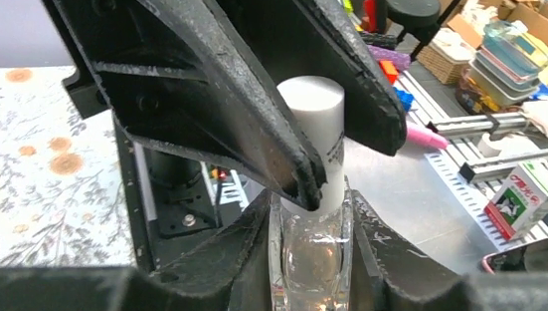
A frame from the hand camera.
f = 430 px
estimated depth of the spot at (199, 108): 11.9cm
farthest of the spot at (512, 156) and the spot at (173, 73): The spot at (512, 156)
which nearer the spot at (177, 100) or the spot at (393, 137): The spot at (393, 137)
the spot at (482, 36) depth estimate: 255.7cm
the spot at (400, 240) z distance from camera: 9.6cm
